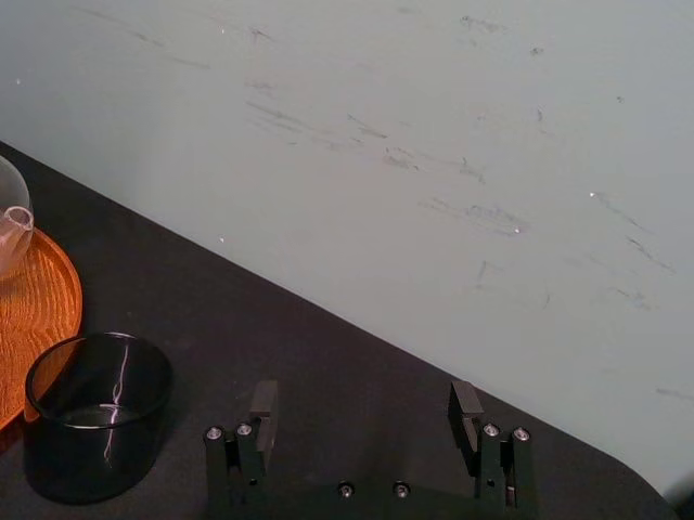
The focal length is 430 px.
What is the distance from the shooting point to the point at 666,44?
291 mm

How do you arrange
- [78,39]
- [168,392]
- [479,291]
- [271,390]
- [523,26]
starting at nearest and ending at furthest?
[271,390]
[168,392]
[523,26]
[479,291]
[78,39]

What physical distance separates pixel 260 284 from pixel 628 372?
352 millimetres

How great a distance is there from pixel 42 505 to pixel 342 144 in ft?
1.058

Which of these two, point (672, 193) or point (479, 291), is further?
point (479, 291)

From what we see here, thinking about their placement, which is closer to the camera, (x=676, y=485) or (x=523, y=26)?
(x=523, y=26)

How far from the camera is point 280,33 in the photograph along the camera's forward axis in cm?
37.0

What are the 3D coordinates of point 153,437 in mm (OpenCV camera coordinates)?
(-101, 88, 219)

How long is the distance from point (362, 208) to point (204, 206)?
17.4cm

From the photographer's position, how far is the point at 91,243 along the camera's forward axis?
15.67 inches

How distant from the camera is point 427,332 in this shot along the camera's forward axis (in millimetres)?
421

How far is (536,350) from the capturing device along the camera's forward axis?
1.289ft

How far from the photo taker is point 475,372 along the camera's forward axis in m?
0.419

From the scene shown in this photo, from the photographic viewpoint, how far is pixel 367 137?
0.377 metres

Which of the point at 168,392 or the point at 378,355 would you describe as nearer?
the point at 168,392

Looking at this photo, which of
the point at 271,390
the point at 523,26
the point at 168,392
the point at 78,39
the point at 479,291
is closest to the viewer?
the point at 271,390

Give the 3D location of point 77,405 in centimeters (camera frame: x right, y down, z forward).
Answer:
(-15.8, 8.1, 24.6)

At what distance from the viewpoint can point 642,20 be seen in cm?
29.1

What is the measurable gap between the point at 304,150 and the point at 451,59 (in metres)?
0.149

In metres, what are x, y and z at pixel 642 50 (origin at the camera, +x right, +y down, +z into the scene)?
(0.205, -0.152, 0.296)

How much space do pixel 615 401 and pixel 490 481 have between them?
31.7 centimetres

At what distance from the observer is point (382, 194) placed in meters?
0.389

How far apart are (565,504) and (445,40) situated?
370 mm
